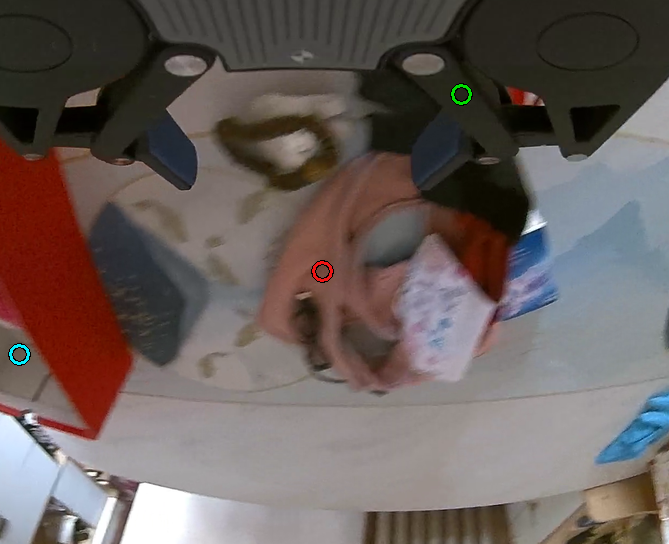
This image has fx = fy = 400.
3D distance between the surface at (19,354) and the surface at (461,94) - 51.5 cm.
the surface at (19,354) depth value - 37.0 cm.
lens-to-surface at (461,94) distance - 7.0 cm.
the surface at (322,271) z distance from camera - 28.2 cm.
